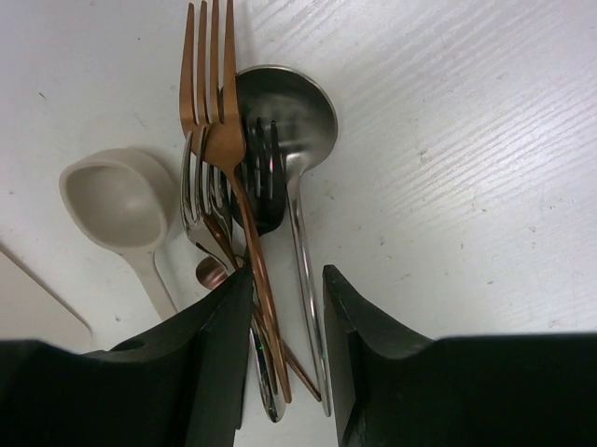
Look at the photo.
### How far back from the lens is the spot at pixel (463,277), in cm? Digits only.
18.3

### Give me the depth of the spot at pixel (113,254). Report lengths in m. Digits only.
0.201

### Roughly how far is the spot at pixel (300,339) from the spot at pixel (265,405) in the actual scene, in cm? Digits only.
5.1

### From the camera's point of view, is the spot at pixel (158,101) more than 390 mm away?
no

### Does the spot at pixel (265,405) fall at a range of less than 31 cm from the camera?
yes

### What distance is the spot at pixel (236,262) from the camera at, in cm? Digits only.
17.9

